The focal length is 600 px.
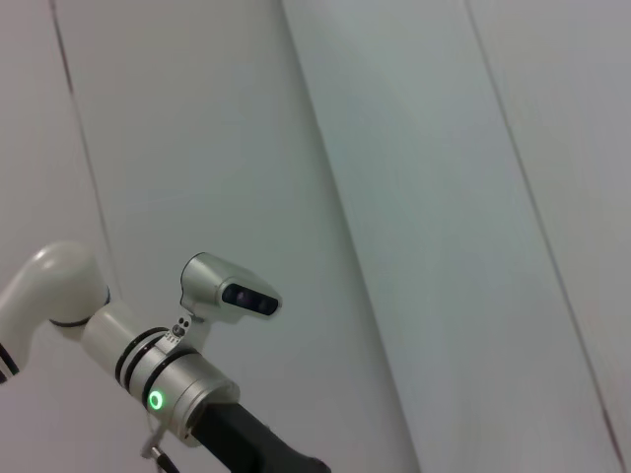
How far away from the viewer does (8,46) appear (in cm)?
85.3

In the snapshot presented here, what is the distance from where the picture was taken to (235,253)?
0.900 meters

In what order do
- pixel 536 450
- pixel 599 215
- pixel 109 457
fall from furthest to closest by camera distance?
1. pixel 109 457
2. pixel 536 450
3. pixel 599 215

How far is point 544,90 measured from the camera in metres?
0.531

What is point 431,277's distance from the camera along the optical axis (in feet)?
2.437

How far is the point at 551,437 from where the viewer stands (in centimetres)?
61.0

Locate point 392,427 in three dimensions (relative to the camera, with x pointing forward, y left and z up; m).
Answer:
(0.908, -0.107, -0.287)

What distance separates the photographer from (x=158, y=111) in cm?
89.7

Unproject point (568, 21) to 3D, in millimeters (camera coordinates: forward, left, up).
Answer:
(495, -202, 178)

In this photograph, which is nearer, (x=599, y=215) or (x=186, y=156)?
(x=599, y=215)

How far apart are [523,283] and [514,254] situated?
3.0 cm

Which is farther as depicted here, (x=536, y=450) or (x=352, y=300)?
(x=352, y=300)

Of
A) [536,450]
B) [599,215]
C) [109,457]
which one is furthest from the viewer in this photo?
[109,457]

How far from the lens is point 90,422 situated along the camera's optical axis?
797 mm

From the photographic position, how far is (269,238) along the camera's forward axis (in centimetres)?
91.7

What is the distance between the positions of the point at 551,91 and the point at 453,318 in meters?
0.301

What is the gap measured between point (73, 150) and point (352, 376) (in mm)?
525

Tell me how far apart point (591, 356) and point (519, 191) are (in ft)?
0.541

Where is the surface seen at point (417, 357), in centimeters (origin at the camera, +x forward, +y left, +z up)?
(80.7, -12.9, -16.1)

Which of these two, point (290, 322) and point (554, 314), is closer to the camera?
point (554, 314)

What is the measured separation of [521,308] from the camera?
0.612 m

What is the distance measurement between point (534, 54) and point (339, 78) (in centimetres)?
36.2

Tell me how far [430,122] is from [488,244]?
0.157m
